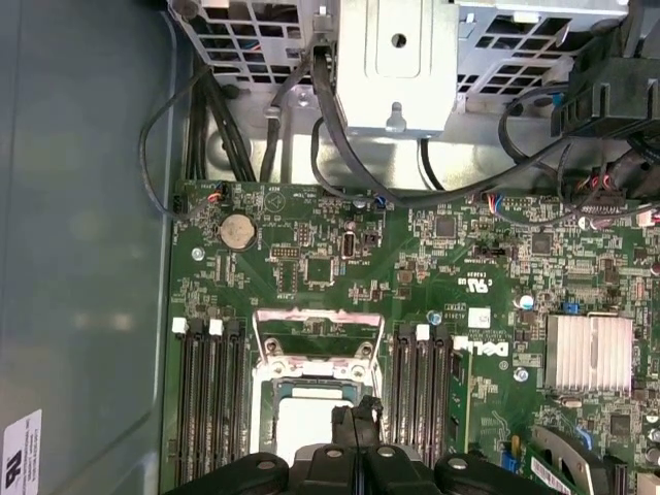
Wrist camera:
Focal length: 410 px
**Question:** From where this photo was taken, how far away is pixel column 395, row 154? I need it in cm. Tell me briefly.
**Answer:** Pixel column 395, row 154 has a depth from the camera of 26.0cm.

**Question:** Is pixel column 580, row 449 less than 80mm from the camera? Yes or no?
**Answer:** No.

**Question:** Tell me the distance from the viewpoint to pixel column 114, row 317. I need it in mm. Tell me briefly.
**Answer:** The z-distance from the camera to pixel column 114, row 317 is 187mm.

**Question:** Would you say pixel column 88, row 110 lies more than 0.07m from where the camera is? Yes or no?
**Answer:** Yes.

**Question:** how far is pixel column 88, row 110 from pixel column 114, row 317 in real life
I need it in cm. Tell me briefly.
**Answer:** The estimated distance from pixel column 88, row 110 to pixel column 114, row 317 is 9.0cm.

